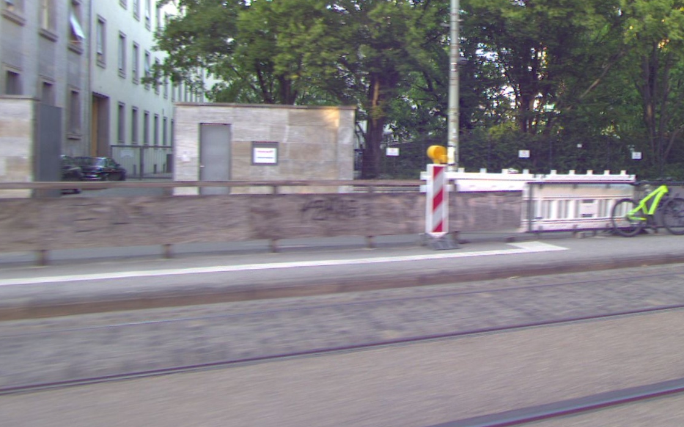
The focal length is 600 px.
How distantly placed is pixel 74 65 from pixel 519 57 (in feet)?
73.0

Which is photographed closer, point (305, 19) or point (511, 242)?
point (511, 242)

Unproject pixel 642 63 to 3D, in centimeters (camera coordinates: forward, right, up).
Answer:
(2229, 1200, 571)

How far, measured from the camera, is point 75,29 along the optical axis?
30.8m

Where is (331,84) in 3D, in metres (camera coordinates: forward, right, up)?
(21.78, -0.33, 4.48)

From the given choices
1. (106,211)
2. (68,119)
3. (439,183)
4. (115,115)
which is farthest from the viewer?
(115,115)

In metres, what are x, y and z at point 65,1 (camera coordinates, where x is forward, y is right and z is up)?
(29.97, -12.81, 9.65)

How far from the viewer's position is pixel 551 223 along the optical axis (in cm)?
1013

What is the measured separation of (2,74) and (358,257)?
21246 millimetres

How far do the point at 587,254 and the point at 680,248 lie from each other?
1.79 metres

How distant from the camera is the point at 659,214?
34.8 feet

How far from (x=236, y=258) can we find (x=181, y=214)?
1.05 m

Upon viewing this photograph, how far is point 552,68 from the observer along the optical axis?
2380cm

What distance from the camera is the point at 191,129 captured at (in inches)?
795

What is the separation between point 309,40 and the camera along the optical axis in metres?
18.8

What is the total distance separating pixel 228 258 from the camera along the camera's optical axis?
8.16 meters

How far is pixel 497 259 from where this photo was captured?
7635mm

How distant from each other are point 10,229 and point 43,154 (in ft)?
46.0

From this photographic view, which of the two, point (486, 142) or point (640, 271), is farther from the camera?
point (486, 142)

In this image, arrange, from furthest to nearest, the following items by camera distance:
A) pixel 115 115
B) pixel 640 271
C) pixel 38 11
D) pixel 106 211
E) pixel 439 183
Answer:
1. pixel 115 115
2. pixel 38 11
3. pixel 439 183
4. pixel 106 211
5. pixel 640 271

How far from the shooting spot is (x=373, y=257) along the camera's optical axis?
8.01 metres

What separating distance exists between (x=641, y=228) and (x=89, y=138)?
33.2 m

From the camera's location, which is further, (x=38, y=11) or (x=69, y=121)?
(x=69, y=121)
